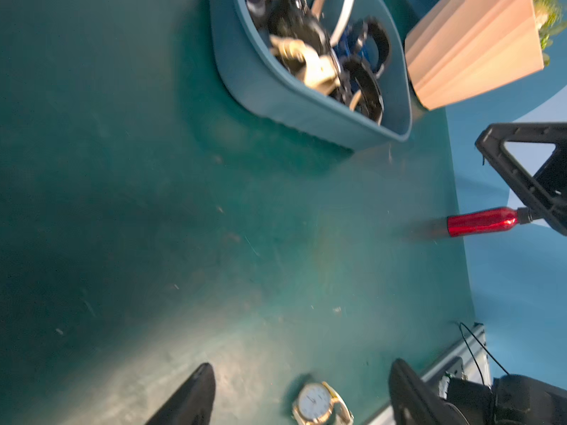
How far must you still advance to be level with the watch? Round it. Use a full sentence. The forward offset of the watch from the gripper's fingertips along the gripper's axis is 6 centimetres.
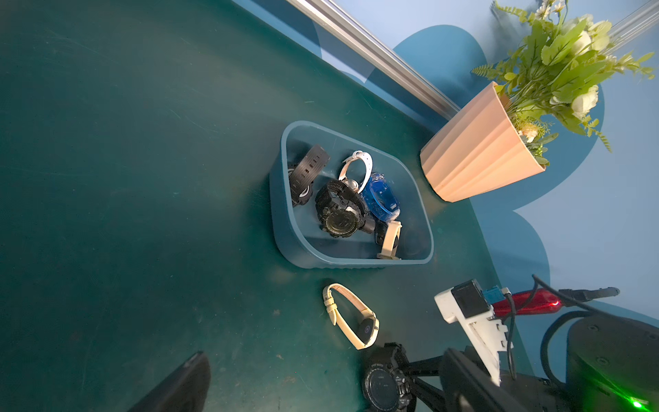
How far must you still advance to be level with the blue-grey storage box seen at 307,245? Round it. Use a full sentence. The forward offset of the blue-grey storage box from the gripper's fingertips along the gripper's axis is 11 centimetres.
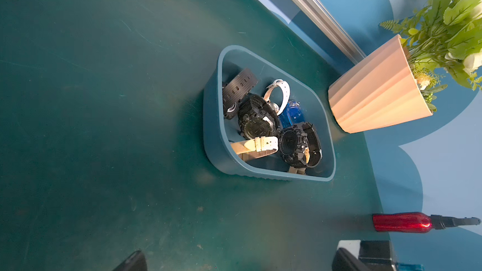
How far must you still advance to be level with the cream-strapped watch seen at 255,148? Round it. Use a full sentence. The forward offset of the cream-strapped watch seen at 255,148 from the gripper's fingertips along the gripper's axis is 14 centimetres.
